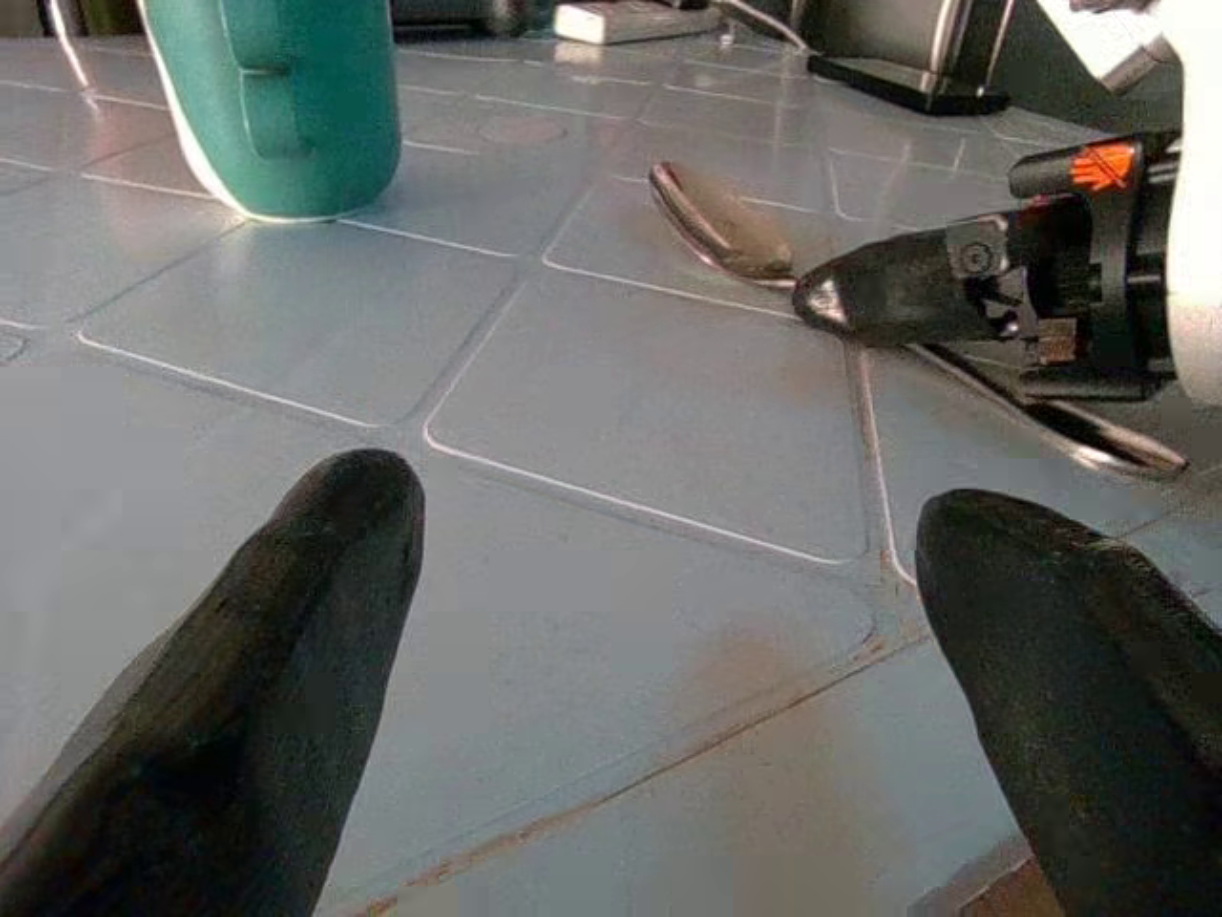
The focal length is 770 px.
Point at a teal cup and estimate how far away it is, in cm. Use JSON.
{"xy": [277, 85], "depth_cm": 23.0}
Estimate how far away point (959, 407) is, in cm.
19.9
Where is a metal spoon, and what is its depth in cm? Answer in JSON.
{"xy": [732, 237], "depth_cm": 25.8}
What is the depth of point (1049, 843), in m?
0.073
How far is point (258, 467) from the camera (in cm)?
15.9
